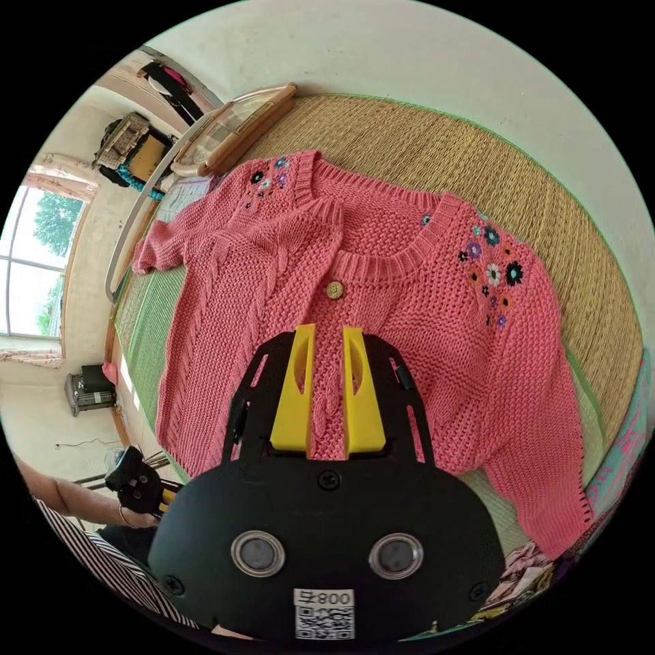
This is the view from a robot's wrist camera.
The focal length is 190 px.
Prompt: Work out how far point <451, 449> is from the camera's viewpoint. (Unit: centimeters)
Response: Approx. 13.5 centimeters

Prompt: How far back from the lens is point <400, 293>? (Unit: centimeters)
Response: Approx. 17.4 centimeters

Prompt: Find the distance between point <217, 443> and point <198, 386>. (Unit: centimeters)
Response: Approx. 9.6 centimeters

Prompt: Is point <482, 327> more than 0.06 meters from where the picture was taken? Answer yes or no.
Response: Yes

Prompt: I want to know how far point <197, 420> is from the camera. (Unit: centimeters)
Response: Approx. 25.6 centimeters

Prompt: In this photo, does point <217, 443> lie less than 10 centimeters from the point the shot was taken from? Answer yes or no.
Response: No

